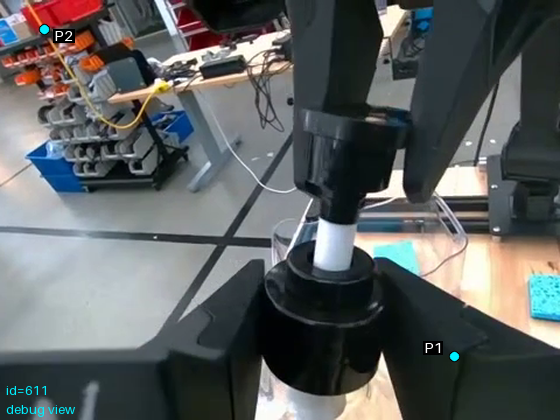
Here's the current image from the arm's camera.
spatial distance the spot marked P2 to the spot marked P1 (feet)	9.6
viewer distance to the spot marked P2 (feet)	7.6
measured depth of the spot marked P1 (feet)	0.2
